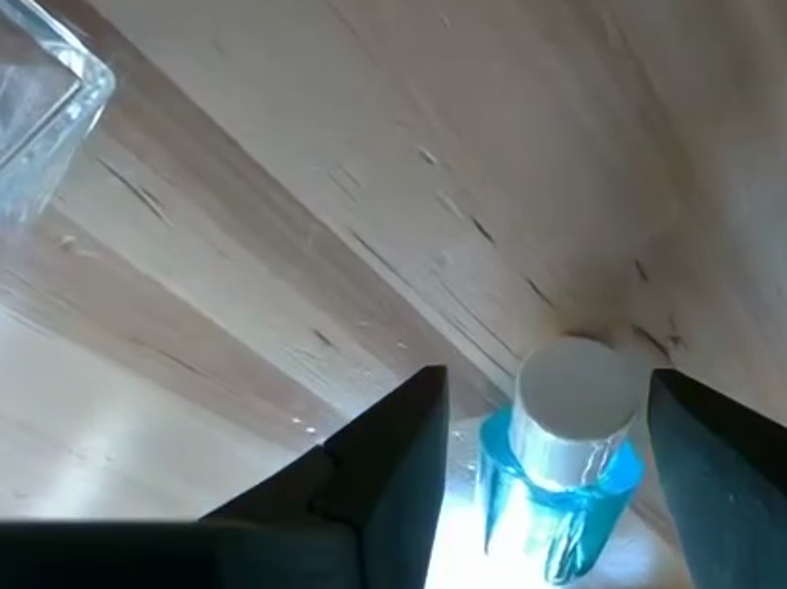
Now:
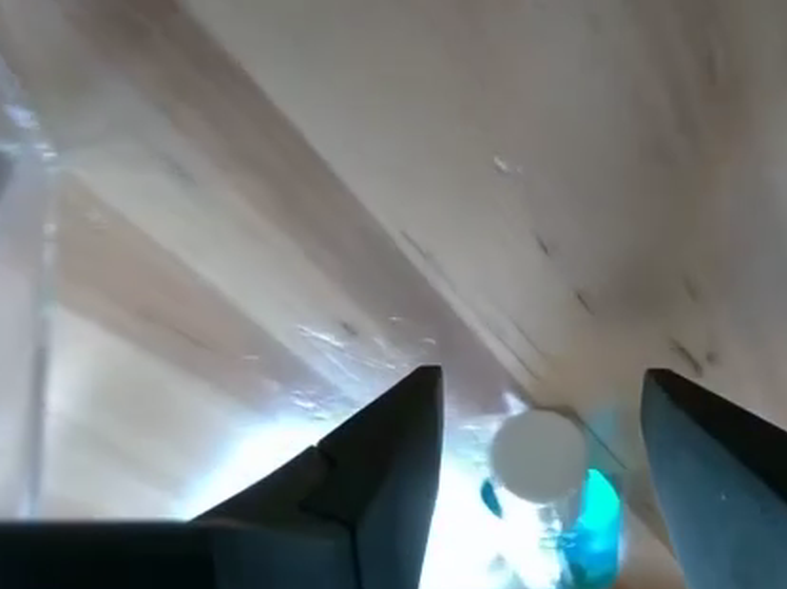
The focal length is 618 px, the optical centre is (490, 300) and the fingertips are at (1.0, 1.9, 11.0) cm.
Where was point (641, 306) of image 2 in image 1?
[597, 292]
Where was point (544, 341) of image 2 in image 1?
[508, 334]
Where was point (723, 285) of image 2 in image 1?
[673, 267]
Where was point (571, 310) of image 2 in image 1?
[528, 300]
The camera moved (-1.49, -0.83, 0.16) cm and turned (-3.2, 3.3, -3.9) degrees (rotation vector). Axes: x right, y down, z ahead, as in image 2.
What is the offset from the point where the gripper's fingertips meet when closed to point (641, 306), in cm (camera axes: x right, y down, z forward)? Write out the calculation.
Match in image 1: (597, 292)
Lens distortion: small
Corrected for the turn = (597, 292) rotated by (3.2, -3.3, 3.9) degrees = (562, 264)
Shift in x = 562 - 641 = -79 px
Pixels from centre = 562 - 490 = 72 px
Depth = (focal length * move right - pixels from centre * move ahead) / shift = (618 * (-1.49) - 72 * 0.16) / (-79) = (-920.82 - 11.52) / (-79) = -932.34 / (-79) = 11.8 cm
Right of the camera = (x - centre x) * depth / focal length = (641 - 490) * 11.8 / 618 = 2.9 cm
Down from the camera = (y - centre y) * depth / focal length = (306 - 300) * 11.8 / 618 = 0.1 cm
Offset = (right, down, depth) - fingertips = (2.9, 0.1, 11.8) - (1.0, 1.9, 11.0) = (1.9, -1.8, 0.8) cm
Between the fingers? maybe
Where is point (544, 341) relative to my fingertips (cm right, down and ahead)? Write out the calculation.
Match in image 1: (508, 334)
Lens distortion: small
Corrected for the turn = (508, 334) rotated by (3.2, -3.3, 3.9) degrees = (471, 299)
Shift in x = 471 - 544 = -73 px
Pixels from centre = 471 - 490 = -19 px
Depth = (focal length * move right - pixels from centre * move ahead) / shift = (618 * (-1.49) - (-19) * 0.16) / (-73) = (-920.82 - (-3.04)) / (-73) = -917.78 / (-73) = 12.6 cm
Right of the camera = (x - centre x) * depth / focal length = (544 - 490) * 12.6 / 618 = 1.1 cm
Down from the camera = (y - centre y) * depth / focal length = (341 - 300) * 12.6 / 618 = 0.8 cm
Offset = (right, down, depth) - fingertips = (1.1, 0.8, 12.6) - (1.0, 1.9, 11.0) = (0.1, -1.1, 1.6) cm
Between the fingers? no
